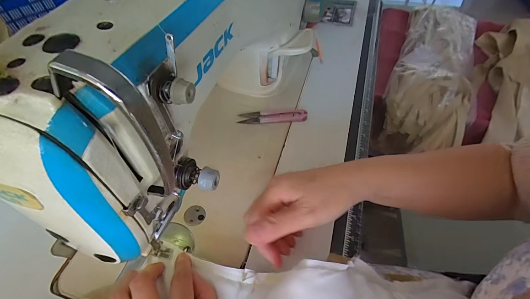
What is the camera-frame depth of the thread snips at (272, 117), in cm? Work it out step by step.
Opposite edges: (238, 121), (307, 116)
Real span parallel to the image plane ≈ 10.2 cm
Span in the image = √((307 − 238)² + (121 − 116)²) = 69 px
Focal length ≈ 280 px
Depth = focal length × real span ÷ span in the image = 280 × 10.2 ÷ 69 = 41.4 cm
